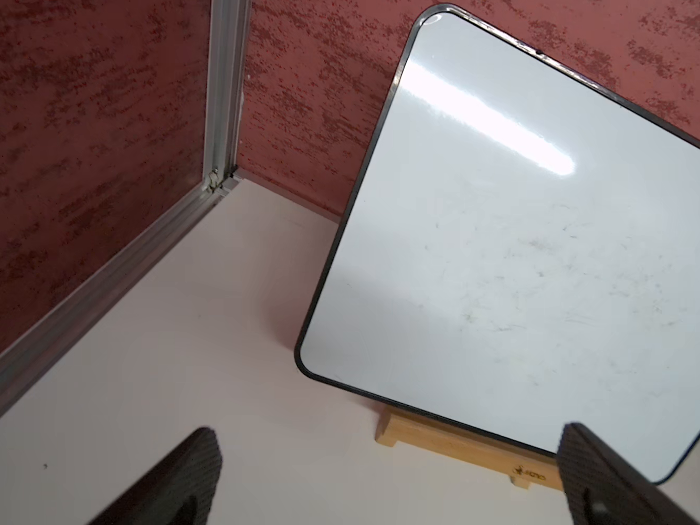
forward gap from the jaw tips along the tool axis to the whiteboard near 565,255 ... 19.7 cm.
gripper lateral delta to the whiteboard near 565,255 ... Right by 14.8 cm.
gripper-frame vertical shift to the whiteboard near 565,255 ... Down by 5.6 cm.
